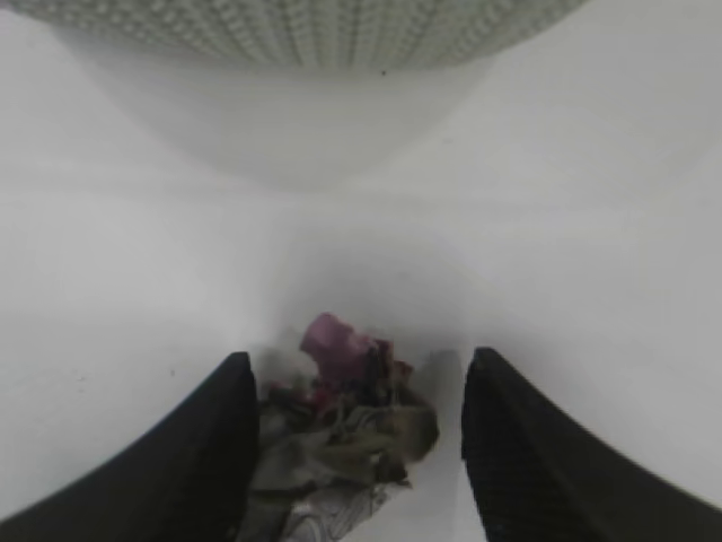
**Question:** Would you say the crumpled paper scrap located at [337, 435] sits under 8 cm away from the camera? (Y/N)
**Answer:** N

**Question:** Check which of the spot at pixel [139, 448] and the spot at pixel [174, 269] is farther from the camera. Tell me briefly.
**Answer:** It would be the spot at pixel [174, 269].

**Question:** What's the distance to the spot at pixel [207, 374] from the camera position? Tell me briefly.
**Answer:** That's 12.6 cm.

